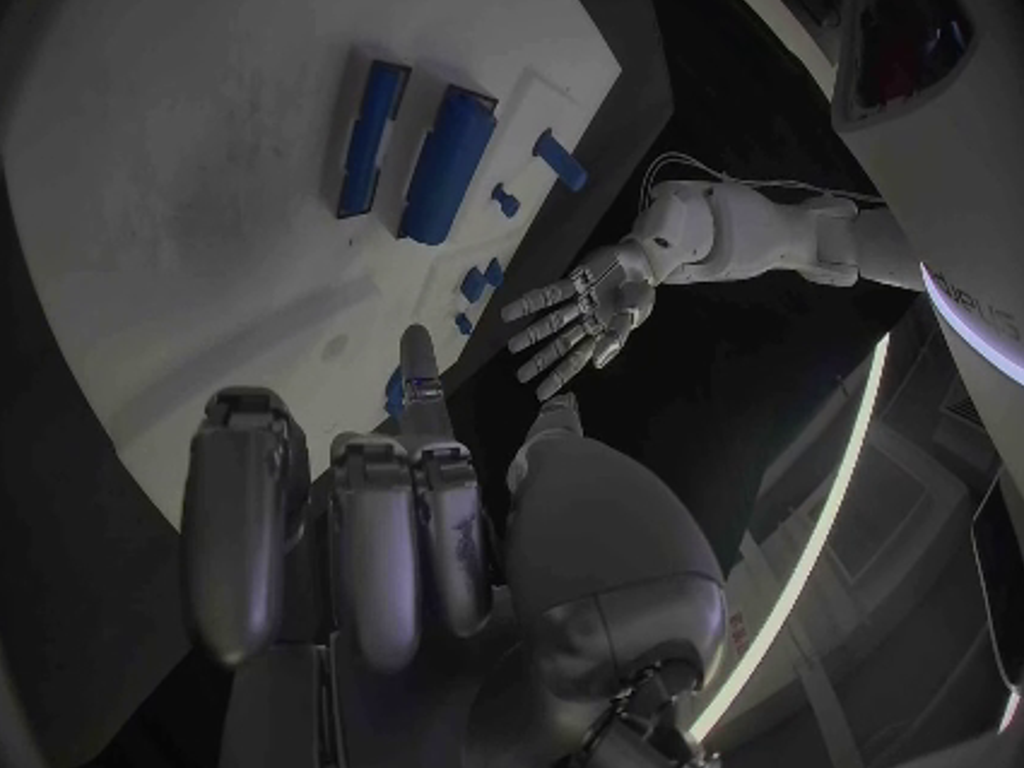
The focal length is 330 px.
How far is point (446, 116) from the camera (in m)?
0.123
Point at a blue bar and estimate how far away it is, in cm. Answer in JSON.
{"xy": [384, 80], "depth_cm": 9.2}
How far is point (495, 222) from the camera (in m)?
0.282
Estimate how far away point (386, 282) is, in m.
0.220
